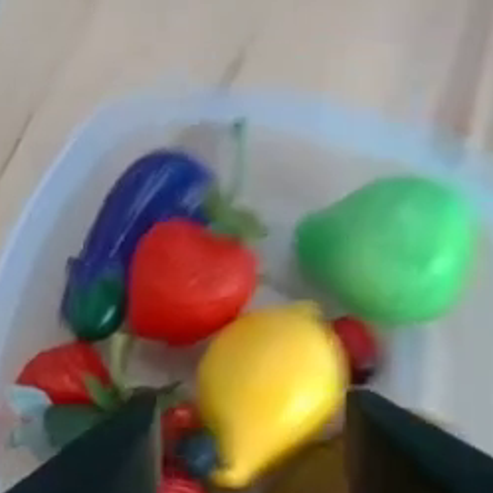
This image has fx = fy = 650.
Operator: If a sideways scanning beam hits the smooth yellow lemon after the purple eggplant, is it travelling toward the left or right?
Robot: right
Operator: Which direction, right or left from the camera's perspective, does the purple eggplant travel if someone pushes it directly toward the smooth yellow lemon?
Robot: right
